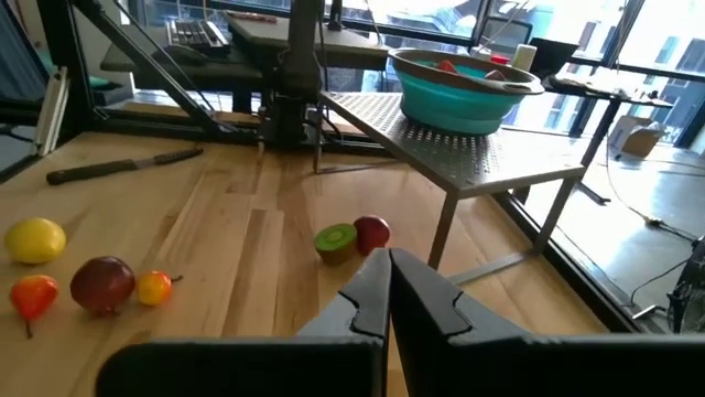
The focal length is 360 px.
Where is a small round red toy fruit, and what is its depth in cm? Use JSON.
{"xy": [35, 288], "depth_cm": 29.7}
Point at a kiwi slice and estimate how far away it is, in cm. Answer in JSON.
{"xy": [336, 238], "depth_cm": 41.1}
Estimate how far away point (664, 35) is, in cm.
350.5
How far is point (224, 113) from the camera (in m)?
0.82
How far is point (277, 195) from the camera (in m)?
0.54
